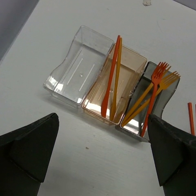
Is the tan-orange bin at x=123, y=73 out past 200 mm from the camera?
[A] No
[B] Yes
B
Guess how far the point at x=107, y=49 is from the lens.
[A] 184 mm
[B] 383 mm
B
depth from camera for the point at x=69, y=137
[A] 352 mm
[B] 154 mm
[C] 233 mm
A
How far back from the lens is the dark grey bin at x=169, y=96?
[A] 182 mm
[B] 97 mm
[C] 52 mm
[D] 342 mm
D
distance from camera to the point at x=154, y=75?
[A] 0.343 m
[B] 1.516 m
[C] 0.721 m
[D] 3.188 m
A
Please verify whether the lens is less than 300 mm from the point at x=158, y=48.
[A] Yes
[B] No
B
